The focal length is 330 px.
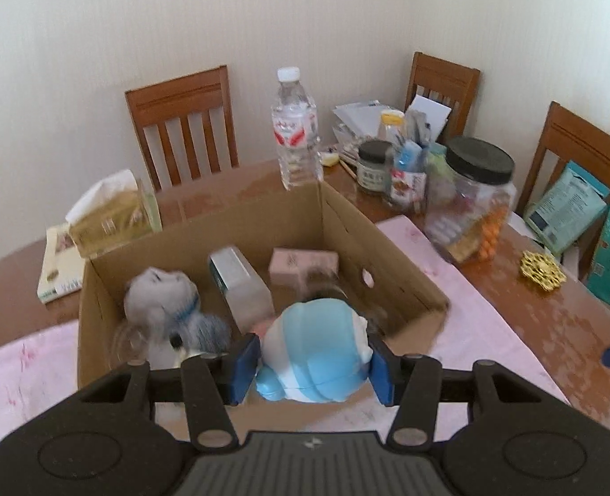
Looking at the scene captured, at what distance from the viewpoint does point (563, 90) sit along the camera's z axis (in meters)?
0.714

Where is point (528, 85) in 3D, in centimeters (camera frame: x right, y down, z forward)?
(75.3, -56.6, 84.0)

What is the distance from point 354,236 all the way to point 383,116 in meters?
0.391

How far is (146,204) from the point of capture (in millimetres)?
491

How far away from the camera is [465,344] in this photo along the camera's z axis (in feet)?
1.058

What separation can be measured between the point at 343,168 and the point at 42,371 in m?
0.622

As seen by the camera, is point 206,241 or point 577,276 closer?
point 206,241

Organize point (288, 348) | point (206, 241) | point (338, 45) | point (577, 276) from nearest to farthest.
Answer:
point (288, 348), point (206, 241), point (577, 276), point (338, 45)

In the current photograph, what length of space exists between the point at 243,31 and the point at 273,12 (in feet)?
0.460

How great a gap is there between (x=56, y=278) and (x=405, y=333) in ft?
1.639

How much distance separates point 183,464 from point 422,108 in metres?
1.475

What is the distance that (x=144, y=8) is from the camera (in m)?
0.836

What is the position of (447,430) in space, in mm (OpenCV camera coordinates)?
(131, 168, 253)

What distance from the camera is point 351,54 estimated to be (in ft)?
4.081

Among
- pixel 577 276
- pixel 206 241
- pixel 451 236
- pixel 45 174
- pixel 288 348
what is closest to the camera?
pixel 288 348

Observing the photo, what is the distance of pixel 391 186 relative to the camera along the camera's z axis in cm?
49.7

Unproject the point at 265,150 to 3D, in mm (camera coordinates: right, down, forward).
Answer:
(-169, -416, 1371)

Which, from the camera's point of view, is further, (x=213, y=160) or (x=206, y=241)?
(x=213, y=160)

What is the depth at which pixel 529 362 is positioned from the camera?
0.291m

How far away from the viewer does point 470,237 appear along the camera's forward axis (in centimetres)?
40.8

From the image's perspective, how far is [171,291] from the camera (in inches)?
13.16

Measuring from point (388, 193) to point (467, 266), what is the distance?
17.0 cm

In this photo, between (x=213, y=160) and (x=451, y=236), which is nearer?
(x=451, y=236)
